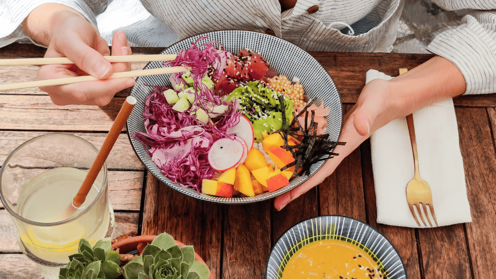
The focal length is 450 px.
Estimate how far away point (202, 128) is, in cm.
57.6
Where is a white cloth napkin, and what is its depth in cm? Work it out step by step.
Position in the image: (429, 164)
Edges: (391, 77), (422, 225)
Size in pixels = sqrt((422 - 391)**2 + (225 - 77)**2) = 151 px
Real size ~ 19.3 cm
Depth = focal length * real size / size in pixels = 450 * 19.3 / 151 = 57.5 cm
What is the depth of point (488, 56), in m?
0.623
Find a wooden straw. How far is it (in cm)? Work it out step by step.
Position in the image: (104, 151)
Edges: (73, 210), (132, 97)
Size in pixels = sqrt((132 - 73)**2 + (210 - 97)**2) = 127 px
Real size ~ 11.0 cm
Depth = focal length * real size / size in pixels = 450 * 11.0 / 127 = 39.0 cm
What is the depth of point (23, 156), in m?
0.443
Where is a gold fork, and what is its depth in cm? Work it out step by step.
Position in the image: (417, 183)
Edges: (403, 68), (425, 224)
Size in pixels = sqrt((425 - 403)**2 + (224 - 68)**2) = 158 px
Real size ~ 19.4 cm
Depth = focal length * real size / size in pixels = 450 * 19.4 / 158 = 55.3 cm
